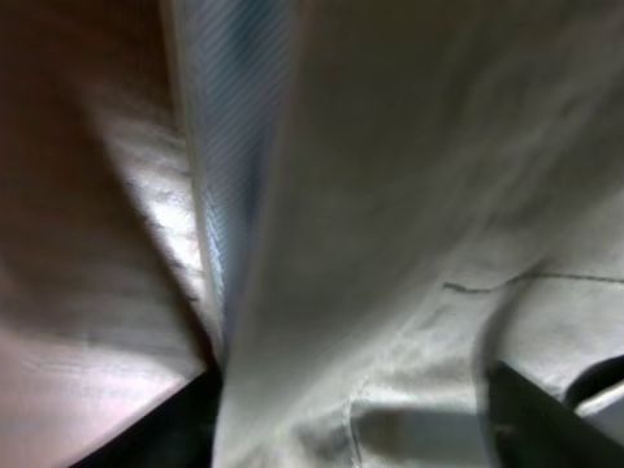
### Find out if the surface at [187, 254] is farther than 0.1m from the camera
no

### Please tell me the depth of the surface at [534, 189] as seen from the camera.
0.072m

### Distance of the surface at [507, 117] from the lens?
0.062m

